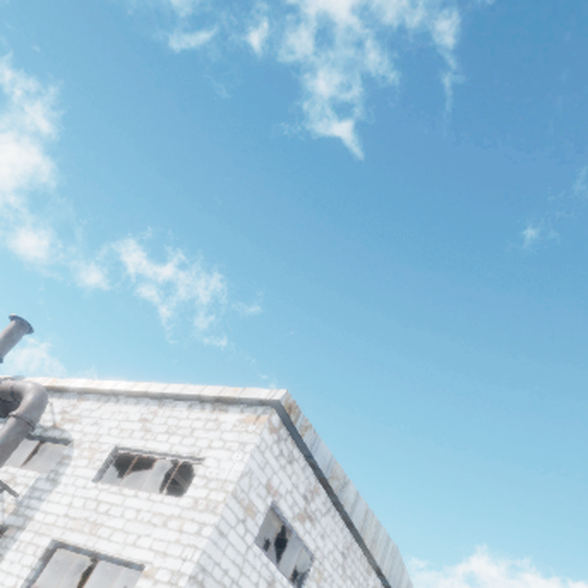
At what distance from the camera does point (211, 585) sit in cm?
1009

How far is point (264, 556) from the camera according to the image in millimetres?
11675

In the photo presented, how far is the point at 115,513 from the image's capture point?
11.5 meters

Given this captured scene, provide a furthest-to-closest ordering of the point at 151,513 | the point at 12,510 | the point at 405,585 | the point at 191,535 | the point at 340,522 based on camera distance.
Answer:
the point at 405,585
the point at 340,522
the point at 12,510
the point at 151,513
the point at 191,535

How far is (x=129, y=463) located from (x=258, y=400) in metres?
9.26

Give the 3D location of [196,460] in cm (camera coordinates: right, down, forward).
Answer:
(-222, 389, 1202)

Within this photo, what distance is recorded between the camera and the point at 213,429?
1247cm

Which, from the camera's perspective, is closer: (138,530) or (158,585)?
(158,585)

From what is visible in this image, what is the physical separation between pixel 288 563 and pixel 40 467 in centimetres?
1088

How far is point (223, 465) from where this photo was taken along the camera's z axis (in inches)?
451

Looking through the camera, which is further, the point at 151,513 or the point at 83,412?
the point at 83,412

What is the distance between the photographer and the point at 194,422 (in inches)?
508

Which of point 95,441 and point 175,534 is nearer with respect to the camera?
point 175,534

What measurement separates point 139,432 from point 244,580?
177 inches

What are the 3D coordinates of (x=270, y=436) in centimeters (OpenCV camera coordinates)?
(-55, 336, 1213)

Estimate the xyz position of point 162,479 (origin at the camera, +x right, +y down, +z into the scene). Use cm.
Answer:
(-460, 661, 1836)

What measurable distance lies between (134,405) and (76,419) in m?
1.90

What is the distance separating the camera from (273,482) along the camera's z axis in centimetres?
1214

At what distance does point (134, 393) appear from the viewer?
1443 cm

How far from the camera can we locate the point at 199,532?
1029 cm

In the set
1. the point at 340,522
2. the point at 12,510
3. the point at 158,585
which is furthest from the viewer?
the point at 340,522

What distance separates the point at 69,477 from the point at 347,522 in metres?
7.65

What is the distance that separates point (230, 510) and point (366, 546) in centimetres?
693
